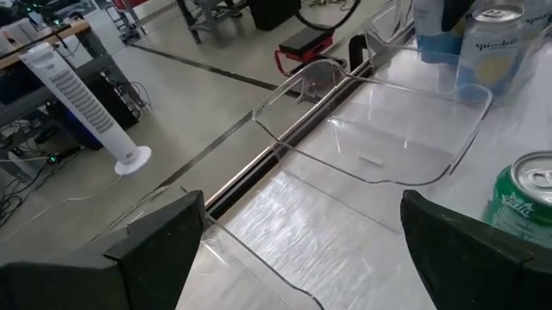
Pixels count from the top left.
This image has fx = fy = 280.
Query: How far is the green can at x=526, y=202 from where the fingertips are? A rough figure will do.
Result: It's 19 cm.
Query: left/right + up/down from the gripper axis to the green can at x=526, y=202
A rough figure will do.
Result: It's 17 cm right and 4 cm down in the gripper's frame.
